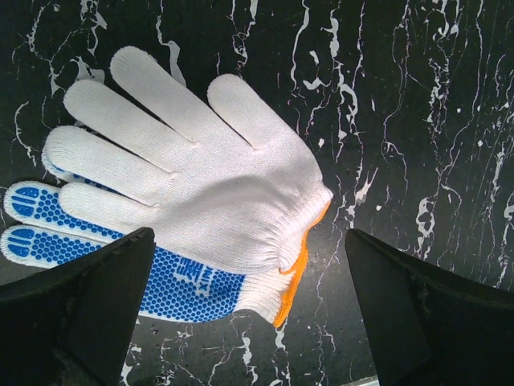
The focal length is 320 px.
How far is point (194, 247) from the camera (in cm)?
21.5
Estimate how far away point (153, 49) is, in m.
0.21
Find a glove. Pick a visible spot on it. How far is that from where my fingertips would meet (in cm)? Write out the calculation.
Where the fingertips would meet: at (249, 235), depth ≈ 14.9 cm
Glove: at (230, 193), depth ≈ 22.9 cm
Forward = object depth - fingertip depth = 22.9 - 14.9 = 8.0 cm
Right of the fingertips ≈ -1.4 cm
Down from the fingertips ≈ -2.0 cm
Distance = √(forward² + right² + down²) = √(8.0² + (-1.4)² + (-2.0)²) = 8.4 cm
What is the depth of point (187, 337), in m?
0.27
